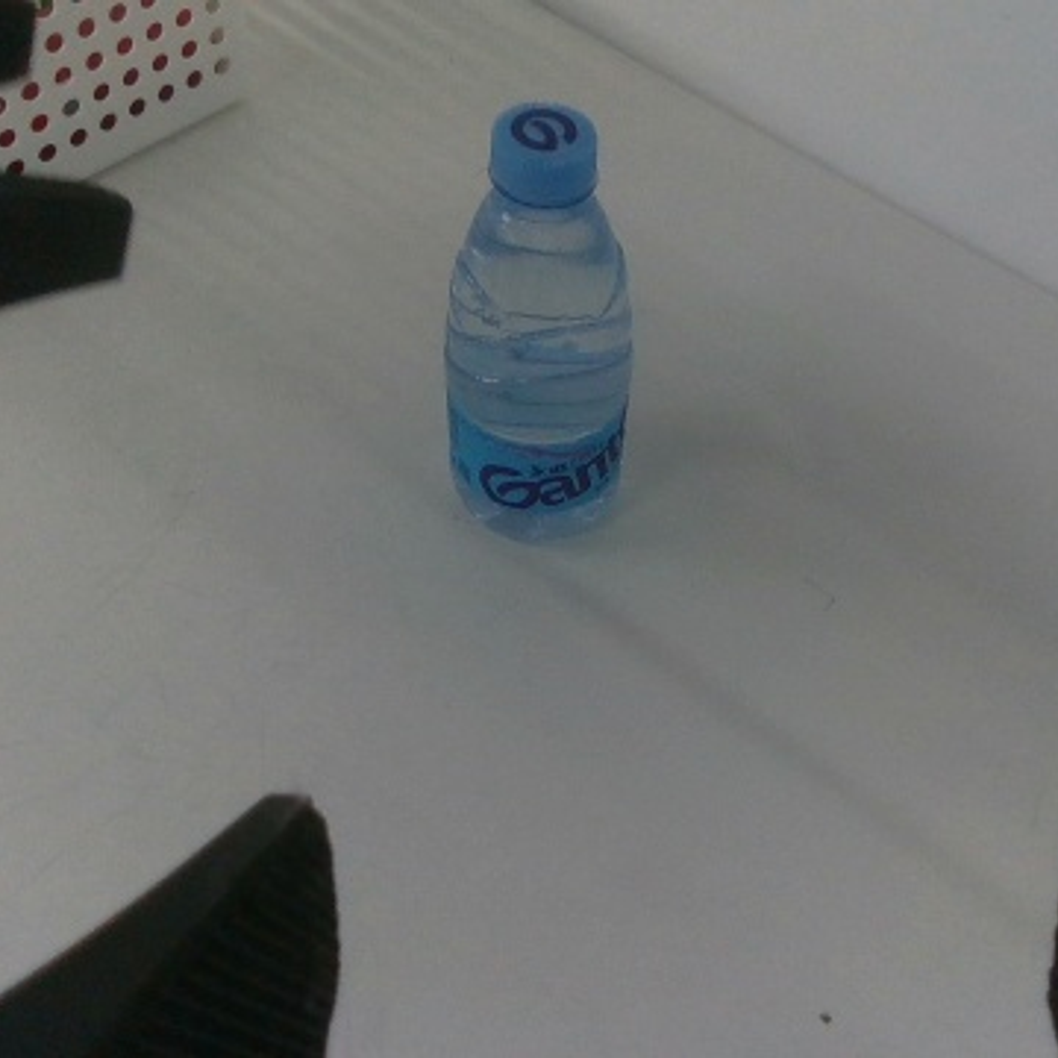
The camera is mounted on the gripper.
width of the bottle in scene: 6.0 centimeters
